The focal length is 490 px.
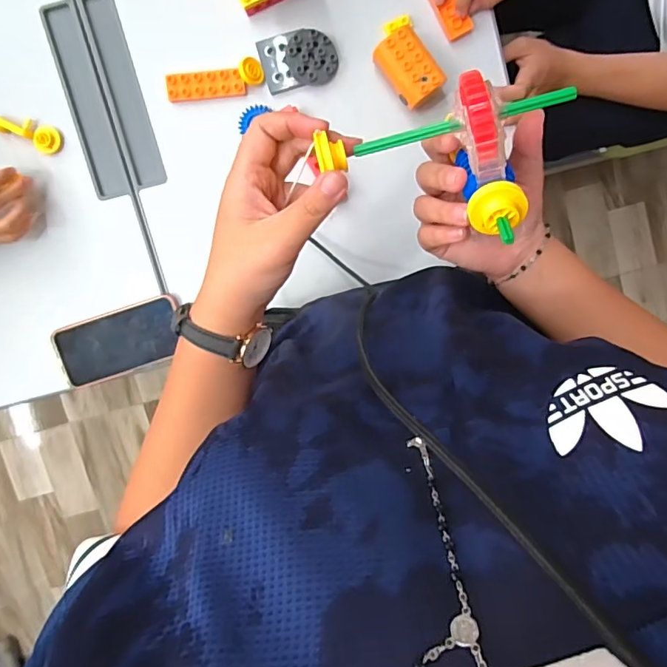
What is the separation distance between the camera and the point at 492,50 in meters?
0.559

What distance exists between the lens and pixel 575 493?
18.3cm

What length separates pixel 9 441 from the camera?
135.9cm

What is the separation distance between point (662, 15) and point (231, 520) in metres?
0.838

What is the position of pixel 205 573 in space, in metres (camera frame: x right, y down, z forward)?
(-0.047, 0.088, 0.199)

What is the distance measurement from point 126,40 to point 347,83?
271 millimetres

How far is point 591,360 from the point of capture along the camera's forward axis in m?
0.213

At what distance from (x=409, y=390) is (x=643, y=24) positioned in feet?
2.430

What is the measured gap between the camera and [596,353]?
21.9 centimetres

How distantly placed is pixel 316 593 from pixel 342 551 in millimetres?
16

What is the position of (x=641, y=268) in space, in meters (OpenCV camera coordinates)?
(0.793, -0.170, 1.201)

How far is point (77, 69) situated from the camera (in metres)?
0.579

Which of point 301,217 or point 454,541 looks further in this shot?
point 301,217

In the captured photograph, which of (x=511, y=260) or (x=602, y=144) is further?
(x=602, y=144)

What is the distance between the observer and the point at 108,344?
65.5 centimetres

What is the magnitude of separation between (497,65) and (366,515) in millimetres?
576

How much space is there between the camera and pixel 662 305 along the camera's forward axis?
1.208 m

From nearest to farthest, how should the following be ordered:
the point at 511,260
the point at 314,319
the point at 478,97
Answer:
the point at 478,97 → the point at 511,260 → the point at 314,319

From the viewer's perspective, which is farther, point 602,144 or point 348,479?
point 602,144

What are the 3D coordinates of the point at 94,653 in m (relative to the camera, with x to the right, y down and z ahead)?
(-0.083, 0.111, 0.193)

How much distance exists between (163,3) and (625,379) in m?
0.641

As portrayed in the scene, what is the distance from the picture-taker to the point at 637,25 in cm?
64.5

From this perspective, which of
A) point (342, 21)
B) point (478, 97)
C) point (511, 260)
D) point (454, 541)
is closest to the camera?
point (454, 541)
